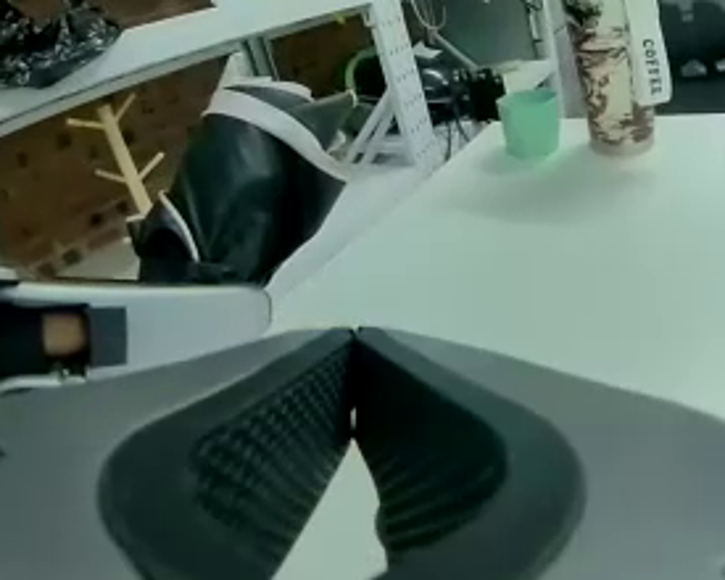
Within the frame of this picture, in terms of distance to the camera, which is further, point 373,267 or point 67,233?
point 67,233

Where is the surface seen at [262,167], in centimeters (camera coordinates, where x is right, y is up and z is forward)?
(-4.6, 5.3, 17.0)

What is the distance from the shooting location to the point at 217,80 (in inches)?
43.17

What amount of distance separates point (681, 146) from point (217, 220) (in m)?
0.413

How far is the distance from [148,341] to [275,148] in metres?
0.098

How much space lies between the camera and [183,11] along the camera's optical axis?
942 millimetres

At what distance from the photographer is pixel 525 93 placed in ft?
1.298

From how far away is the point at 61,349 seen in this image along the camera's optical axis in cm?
11.7

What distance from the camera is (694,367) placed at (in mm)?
179

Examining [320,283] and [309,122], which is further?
[320,283]

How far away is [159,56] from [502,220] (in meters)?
0.470

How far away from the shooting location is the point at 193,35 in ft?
1.465

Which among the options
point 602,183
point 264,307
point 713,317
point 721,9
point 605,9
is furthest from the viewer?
point 721,9

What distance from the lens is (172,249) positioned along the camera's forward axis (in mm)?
164

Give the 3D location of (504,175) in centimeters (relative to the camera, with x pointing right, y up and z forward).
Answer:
(14.9, 11.2, 38.9)

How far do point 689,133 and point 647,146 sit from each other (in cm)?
5.9

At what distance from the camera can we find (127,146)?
0.988 meters

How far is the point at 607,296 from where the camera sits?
0.774ft

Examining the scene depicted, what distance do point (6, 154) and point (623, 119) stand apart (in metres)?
1.255

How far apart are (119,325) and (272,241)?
78mm

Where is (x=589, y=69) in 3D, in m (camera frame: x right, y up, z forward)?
(0.214, 0.187, 0.297)

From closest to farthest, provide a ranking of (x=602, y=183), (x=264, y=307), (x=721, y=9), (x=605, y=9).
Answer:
(x=264, y=307) → (x=605, y=9) → (x=602, y=183) → (x=721, y=9)

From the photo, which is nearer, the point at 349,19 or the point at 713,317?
the point at 713,317
